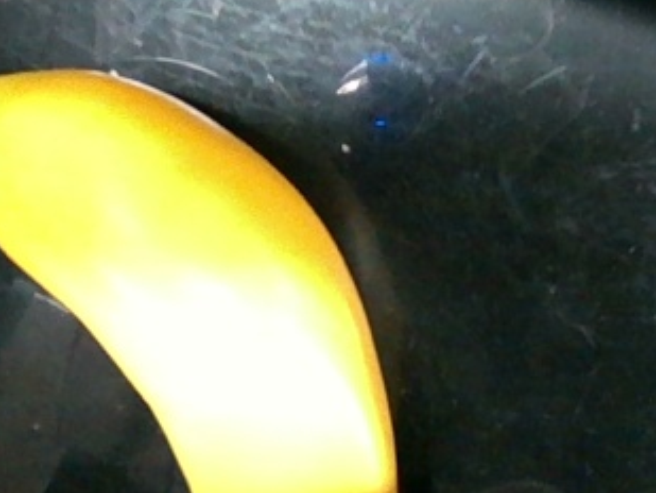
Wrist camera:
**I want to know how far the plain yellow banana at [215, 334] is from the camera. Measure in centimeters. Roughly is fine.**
The depth is 11 centimeters.

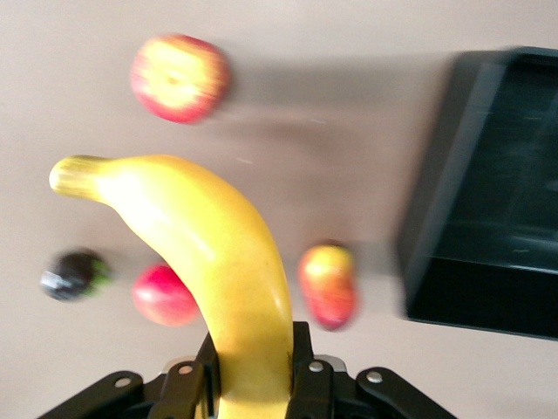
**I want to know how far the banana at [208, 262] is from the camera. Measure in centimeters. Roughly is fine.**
The depth is 11 centimeters.

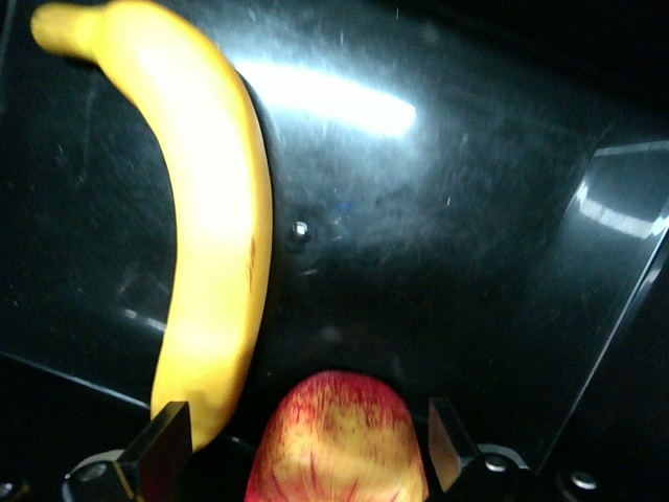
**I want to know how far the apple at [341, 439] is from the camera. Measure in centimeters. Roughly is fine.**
The depth is 14 centimeters.

